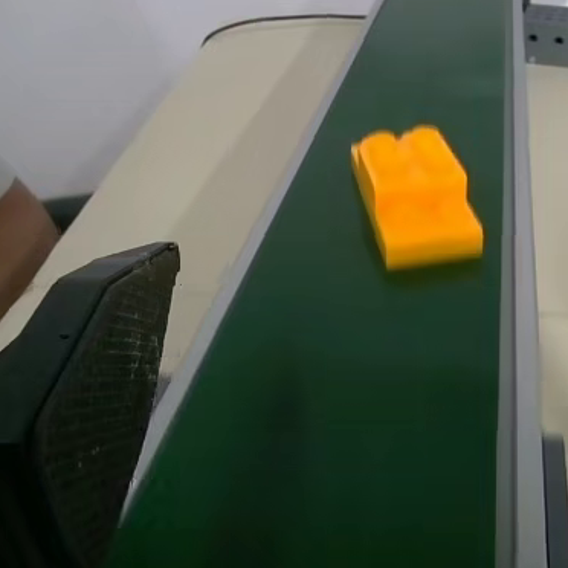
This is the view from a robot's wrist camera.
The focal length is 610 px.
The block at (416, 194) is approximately 1.3 in in width.
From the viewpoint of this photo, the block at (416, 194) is 7.2 in away.
